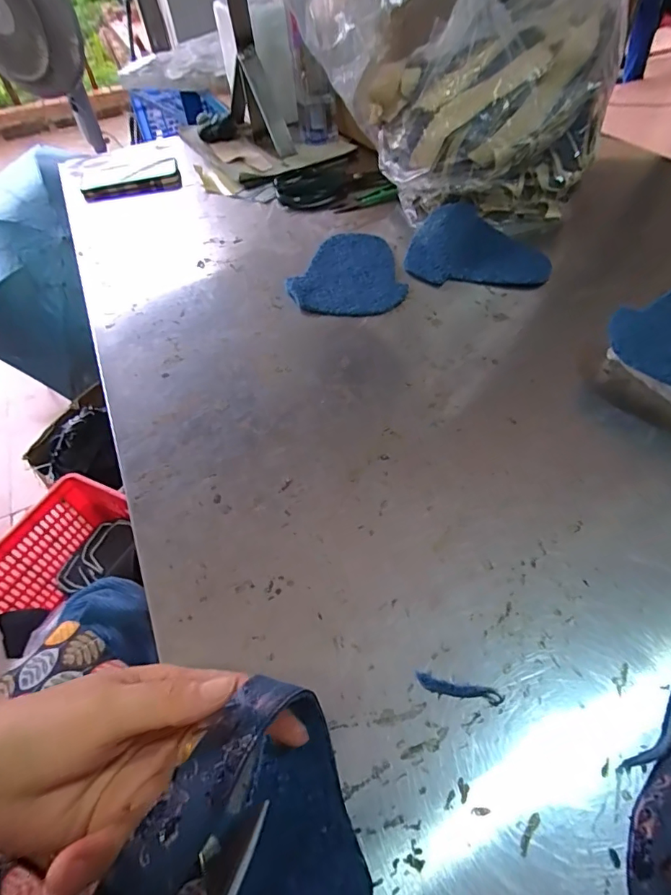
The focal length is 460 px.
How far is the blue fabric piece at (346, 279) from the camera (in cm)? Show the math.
Opposite edges: (286, 285), (407, 286)
Real span ≈ 13.4 cm
Apparent span = √((407 - 286)² + (286 - 285)²) = 121 px
Depth = focal length × real span / apparent span = 460 × 13.4 / 121 = 50.9 cm
